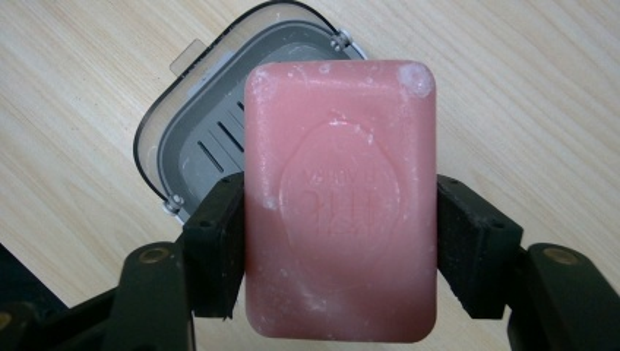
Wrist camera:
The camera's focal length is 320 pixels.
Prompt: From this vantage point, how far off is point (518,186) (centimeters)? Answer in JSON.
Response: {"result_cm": 20.3}

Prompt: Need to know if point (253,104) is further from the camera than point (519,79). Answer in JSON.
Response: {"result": false}

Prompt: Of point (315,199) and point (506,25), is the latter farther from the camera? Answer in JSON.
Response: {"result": true}

